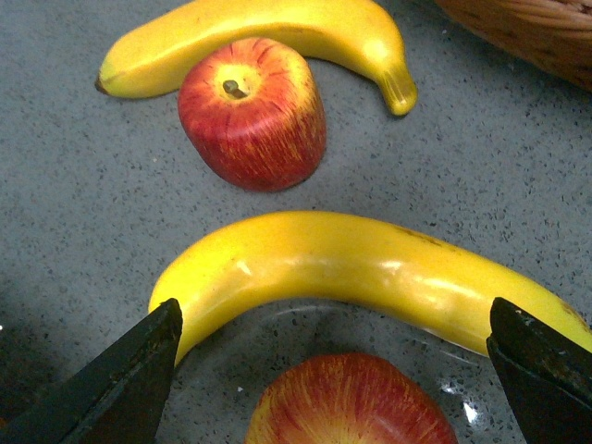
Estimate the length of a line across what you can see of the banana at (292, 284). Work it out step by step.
Actual size ≈ 16.1 cm
Edge pixels: (154, 288), (530, 279)
Apparent size = √((530 - 154)² + (288 - 279)²) = 376 px
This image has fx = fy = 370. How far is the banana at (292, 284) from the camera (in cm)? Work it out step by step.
Depth = focal length · actual size / apparent size = 370 · 16.1 / 376 = 15.8 cm
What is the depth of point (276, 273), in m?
0.16
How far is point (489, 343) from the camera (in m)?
0.10
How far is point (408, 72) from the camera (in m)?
0.20
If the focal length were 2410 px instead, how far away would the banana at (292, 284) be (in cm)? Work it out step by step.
Depth = focal length · actual size / apparent size = 2410 · 16.1 / 376 = 103.2 cm
